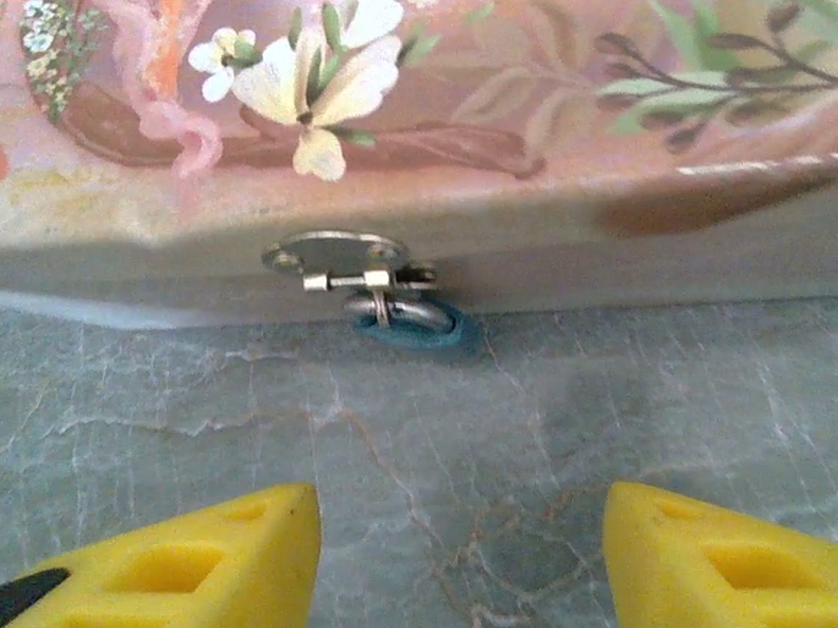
For the tool tip to get to the small metal hasp at (346, 259), move it 2 cm left, 4 cm up and 1 cm forward.
